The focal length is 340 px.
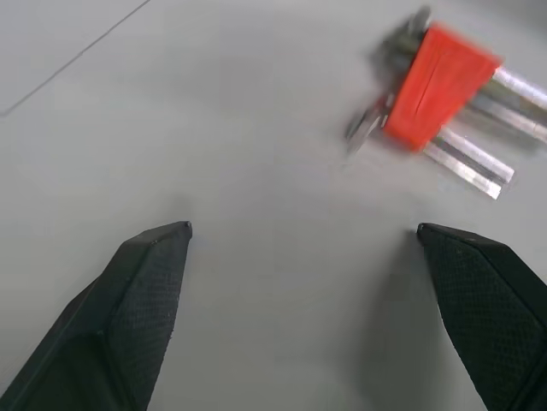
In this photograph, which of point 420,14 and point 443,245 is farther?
point 420,14

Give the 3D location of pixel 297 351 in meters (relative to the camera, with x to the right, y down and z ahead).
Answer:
(0.006, 0.037, 0.087)

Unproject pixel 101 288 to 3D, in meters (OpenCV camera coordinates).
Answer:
(-0.032, 0.015, 0.062)

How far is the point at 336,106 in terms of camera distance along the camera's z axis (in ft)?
0.381

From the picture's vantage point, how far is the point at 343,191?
0.106m

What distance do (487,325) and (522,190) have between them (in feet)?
0.198

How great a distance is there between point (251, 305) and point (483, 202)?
79mm

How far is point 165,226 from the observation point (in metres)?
0.092

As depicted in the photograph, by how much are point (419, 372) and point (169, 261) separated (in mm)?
69

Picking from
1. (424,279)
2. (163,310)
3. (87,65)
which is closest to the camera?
(163,310)

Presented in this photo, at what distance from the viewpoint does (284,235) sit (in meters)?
0.100

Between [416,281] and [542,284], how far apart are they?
36 mm

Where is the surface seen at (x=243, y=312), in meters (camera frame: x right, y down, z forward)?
(-0.008, 0.028, 0.090)

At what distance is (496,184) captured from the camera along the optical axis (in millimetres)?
107

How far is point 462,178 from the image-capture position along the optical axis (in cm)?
10.8

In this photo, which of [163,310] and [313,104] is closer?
[163,310]

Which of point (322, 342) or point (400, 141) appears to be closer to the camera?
point (322, 342)

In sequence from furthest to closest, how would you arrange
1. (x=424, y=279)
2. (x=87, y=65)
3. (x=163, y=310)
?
(x=87, y=65) > (x=424, y=279) > (x=163, y=310)

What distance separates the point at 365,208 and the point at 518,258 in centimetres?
4.3

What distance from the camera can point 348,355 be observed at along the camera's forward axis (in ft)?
0.284

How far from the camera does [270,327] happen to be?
0.089 m

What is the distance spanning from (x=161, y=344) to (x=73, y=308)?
0.022m

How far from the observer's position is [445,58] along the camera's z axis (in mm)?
110
